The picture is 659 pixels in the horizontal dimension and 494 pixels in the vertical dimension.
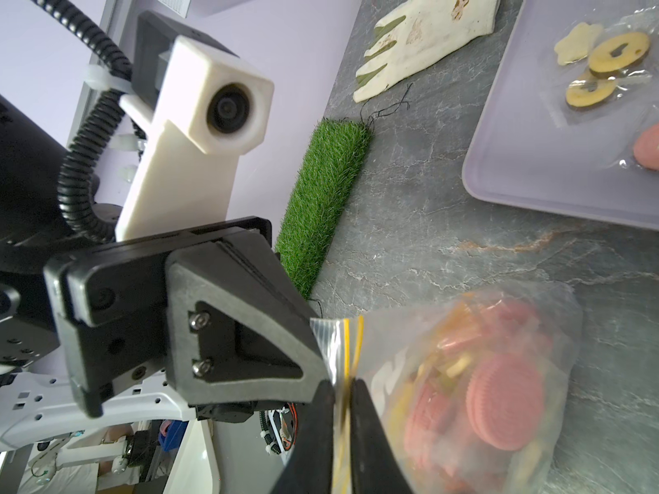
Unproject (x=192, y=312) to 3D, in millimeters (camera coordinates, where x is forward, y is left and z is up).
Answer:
(111, 53, -24)

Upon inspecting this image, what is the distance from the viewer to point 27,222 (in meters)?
0.123

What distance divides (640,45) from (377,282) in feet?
0.948

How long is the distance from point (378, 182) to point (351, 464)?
14.46 inches

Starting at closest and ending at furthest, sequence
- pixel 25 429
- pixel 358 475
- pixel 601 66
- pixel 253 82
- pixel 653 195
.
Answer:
pixel 358 475, pixel 253 82, pixel 653 195, pixel 601 66, pixel 25 429

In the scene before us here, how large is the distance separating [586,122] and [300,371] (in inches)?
10.44

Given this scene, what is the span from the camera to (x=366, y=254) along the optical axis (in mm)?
388

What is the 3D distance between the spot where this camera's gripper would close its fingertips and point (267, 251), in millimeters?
65

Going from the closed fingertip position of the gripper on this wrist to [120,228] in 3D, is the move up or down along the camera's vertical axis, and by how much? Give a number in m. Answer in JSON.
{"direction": "up", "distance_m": 0.055}

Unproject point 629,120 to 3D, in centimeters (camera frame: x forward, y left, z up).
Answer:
(18.3, -20.9, 8.2)

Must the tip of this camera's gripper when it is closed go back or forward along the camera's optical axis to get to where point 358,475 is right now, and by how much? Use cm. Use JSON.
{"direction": "back", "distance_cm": 3.5}

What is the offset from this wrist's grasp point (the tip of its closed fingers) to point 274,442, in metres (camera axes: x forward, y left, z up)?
(0.362, 0.092, -0.246)

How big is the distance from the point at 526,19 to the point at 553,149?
0.464ft

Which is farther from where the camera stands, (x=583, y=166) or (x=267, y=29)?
(x=267, y=29)

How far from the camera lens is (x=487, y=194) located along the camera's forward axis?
25.5 cm

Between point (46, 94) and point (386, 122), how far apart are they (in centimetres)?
54.5

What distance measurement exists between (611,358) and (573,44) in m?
0.231

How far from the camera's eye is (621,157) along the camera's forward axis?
18.4 centimetres

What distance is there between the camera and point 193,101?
8.4cm

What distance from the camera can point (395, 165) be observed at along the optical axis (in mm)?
379

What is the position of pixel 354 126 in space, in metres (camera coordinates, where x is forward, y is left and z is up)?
(0.436, -0.041, 0.179)

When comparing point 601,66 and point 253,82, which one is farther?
point 601,66

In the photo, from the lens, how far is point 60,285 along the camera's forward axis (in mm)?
96

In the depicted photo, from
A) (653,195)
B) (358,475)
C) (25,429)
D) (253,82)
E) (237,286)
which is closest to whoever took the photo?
(358,475)

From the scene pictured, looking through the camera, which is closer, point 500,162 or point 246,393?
point 246,393

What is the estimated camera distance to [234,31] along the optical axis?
0.548 metres

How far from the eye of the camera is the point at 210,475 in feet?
1.960
